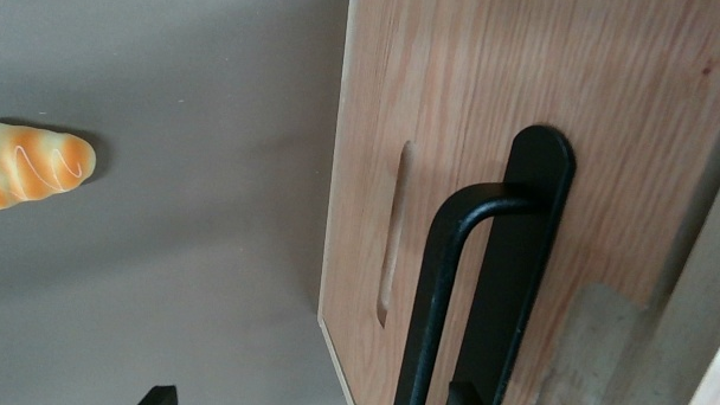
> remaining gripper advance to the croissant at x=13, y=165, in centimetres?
17
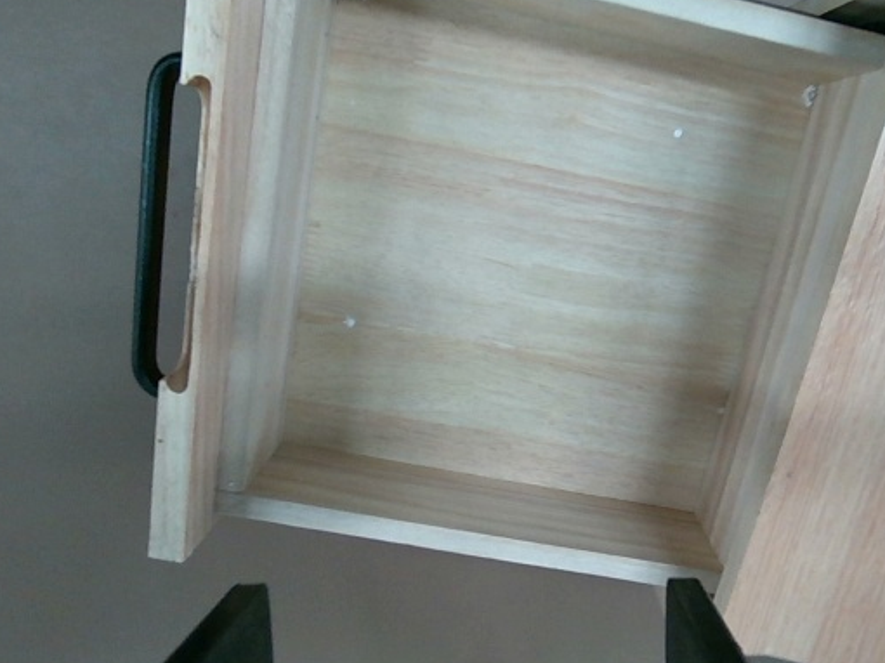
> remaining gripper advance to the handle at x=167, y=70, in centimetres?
16
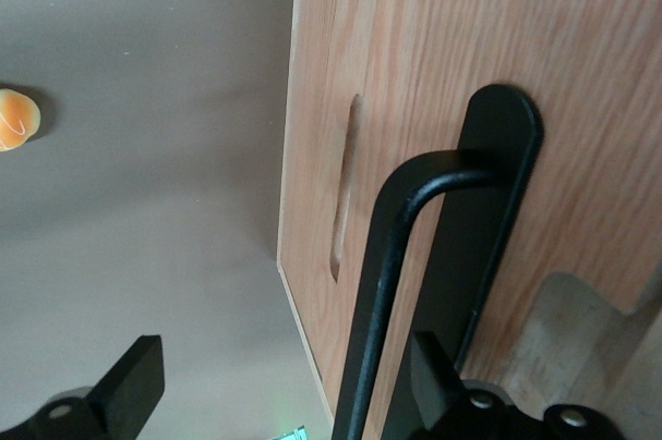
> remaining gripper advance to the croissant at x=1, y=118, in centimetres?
14
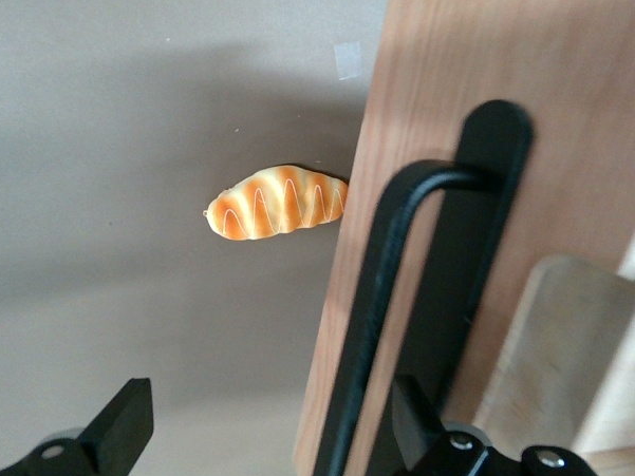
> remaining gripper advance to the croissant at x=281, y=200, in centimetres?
20
